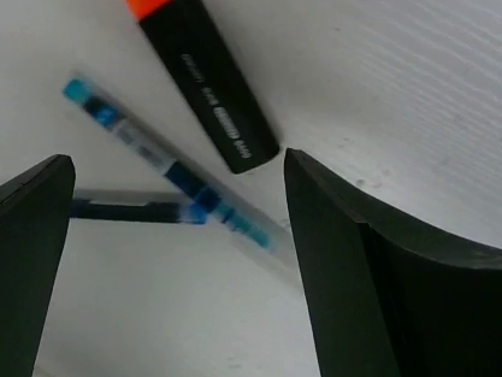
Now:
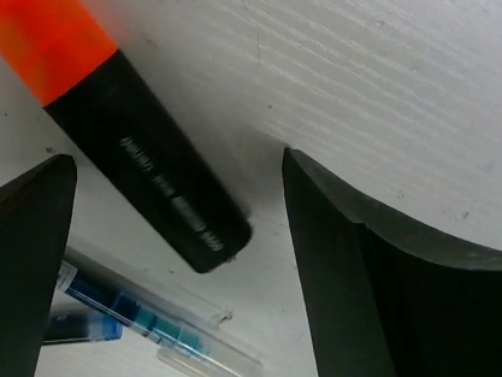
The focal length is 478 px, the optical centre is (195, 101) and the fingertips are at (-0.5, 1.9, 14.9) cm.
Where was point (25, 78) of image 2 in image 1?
[128, 0]
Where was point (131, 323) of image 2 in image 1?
[211, 212]
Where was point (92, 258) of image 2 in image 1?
[182, 150]
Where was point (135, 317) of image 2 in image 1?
[213, 208]
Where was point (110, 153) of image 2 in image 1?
[175, 64]
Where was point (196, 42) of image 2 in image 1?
out of view
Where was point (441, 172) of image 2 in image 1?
[499, 99]
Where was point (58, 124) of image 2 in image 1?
[147, 36]
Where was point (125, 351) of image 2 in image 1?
[209, 235]
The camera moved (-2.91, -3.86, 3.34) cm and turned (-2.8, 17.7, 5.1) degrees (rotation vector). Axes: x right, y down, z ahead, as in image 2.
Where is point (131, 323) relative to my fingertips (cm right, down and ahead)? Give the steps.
Same point in image 1: (211, 212)
Lens distortion: small
With the camera's turn undone = (211, 212) rotated by (2.8, -17.7, -5.1) degrees = (70, 196)
Shift in y = 196 − 323 = -127 px
Pixels from centre = 196 − 101 = 95 px
Depth = (focal length × move down − pixels from centre × move ahead) / shift = (478 × (-3.86) − 95 × 3.34) / (-127) = (-1845.08 − 317.3) / (-127) = -2162.38 / (-127) = 17.0 cm
Right of the camera = (x − centre x) × depth / focal length = (131 − 195) × 17.0 / 478 = -2.3 cm
Down from the camera = (y − centre y) × depth / focal length = (323 − 101) × 17.0 / 478 = 7.9 cm
Offset = (right, down, depth) − fingertips = (-2.3, 7.9, 17.0) − (-0.5, 1.9, 14.9) = (-1.8, 6.0, 2.1) cm
Would closing now pinch that exact spot? no
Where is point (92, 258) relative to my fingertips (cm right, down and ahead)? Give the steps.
Same point in image 1: (182, 150)
Lens distortion: small
With the camera's turn undone = (182, 150) rotated by (2.8, -17.7, -5.1) degrees = (32, 136)
Shift in y = 136 − 258 = -122 px
Pixels from centre = 136 − 101 = 35 px
Depth = (focal length × move down − pixels from centre × move ahead) / shift = (478 × (-3.86) − 35 × 3.34) / (-122) = (-1845.08 − 116.9) / (-122) = -1961.98 / (-122) = 16.1 cm
Right of the camera = (x − centre x) × depth / focal length = (92 − 195) × 16.1 / 478 = -3.5 cm
Down from the camera = (y − centre y) × depth / focal length = (258 − 101) × 16.1 / 478 = 5.3 cm
Offset = (right, down, depth) − fingertips = (-3.5, 5.3, 16.1) − (-0.5, 1.9, 14.9) = (-3.0, 3.4, 1.2) cm
Would closing now pinch that exact spot? no
